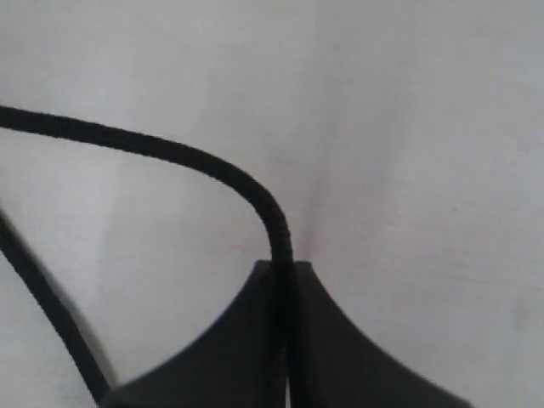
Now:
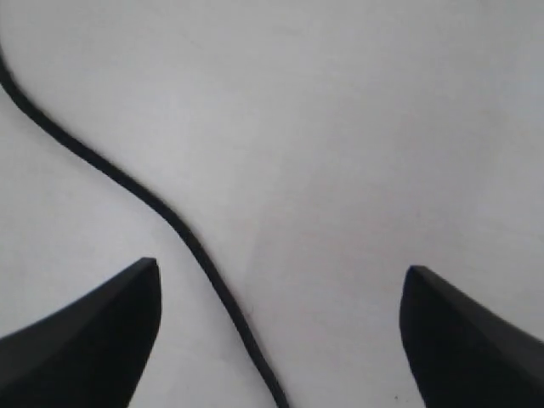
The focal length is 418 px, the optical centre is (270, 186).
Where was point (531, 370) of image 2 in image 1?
on the gripper
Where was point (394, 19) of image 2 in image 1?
out of view
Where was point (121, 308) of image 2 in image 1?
on the gripper
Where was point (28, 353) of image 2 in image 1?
on the gripper
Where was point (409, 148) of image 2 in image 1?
[451, 136]
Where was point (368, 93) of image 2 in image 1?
[401, 73]
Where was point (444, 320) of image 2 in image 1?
on the gripper
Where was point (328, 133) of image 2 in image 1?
[357, 128]
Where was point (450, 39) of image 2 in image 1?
out of view
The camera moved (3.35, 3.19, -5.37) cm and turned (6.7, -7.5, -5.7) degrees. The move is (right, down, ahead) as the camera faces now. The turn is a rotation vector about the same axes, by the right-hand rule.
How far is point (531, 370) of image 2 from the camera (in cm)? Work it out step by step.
Match in image 1: it moves with the camera, so can't triangulate
Estimated depth ≈ 6.8 cm
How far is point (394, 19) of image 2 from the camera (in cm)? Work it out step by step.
Match in image 1: out of view, so can't triangulate
Estimated depth ≈ 24.5 cm
